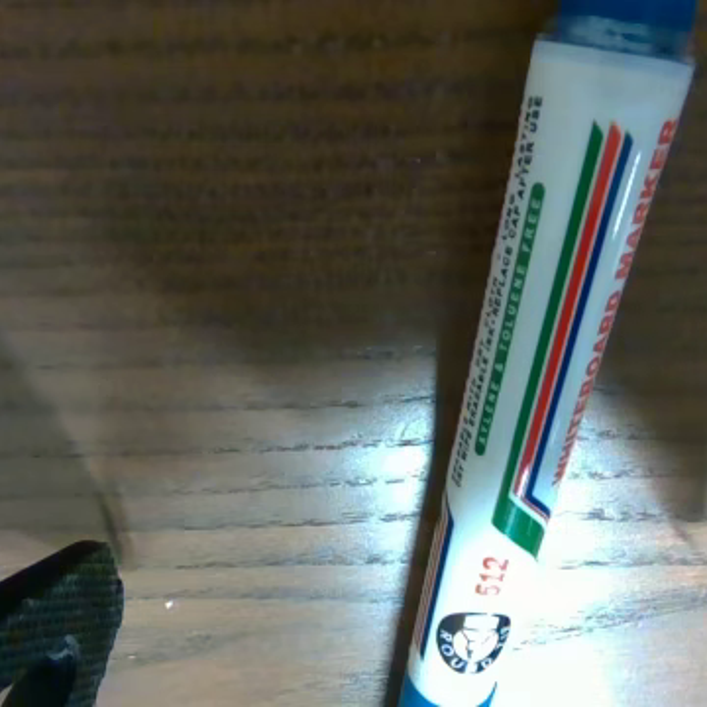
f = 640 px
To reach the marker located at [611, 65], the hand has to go right.
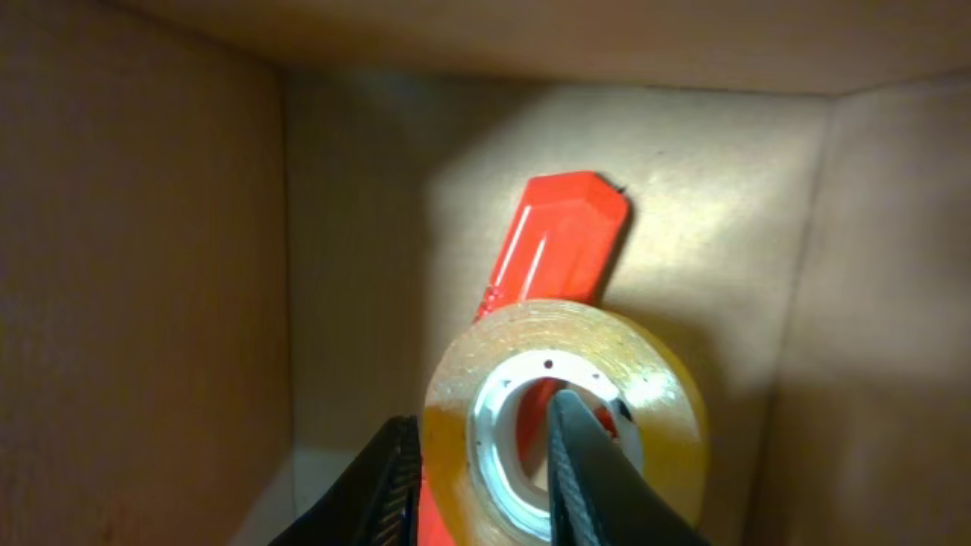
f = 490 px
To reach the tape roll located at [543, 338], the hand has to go right.
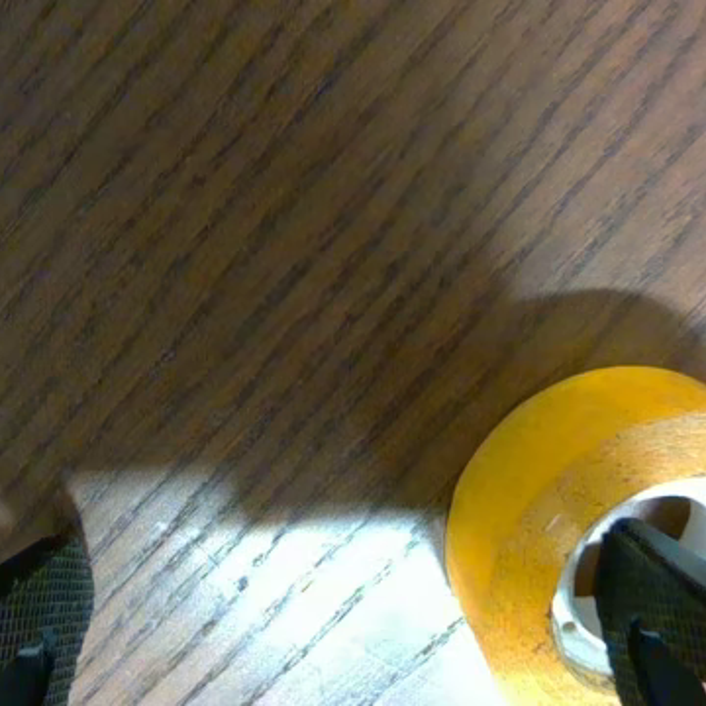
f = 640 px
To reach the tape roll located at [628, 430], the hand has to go right.
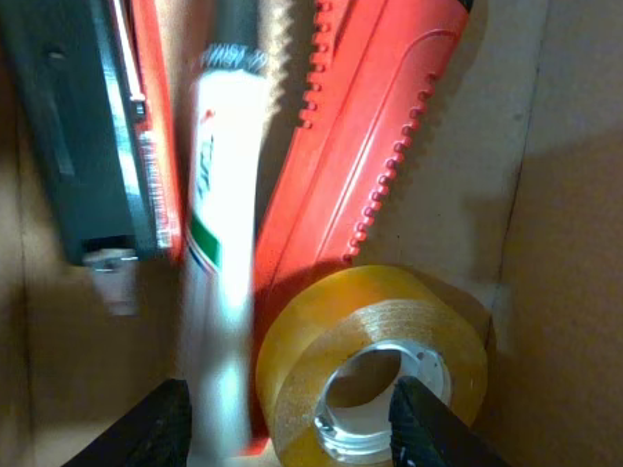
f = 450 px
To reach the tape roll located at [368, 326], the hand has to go right.
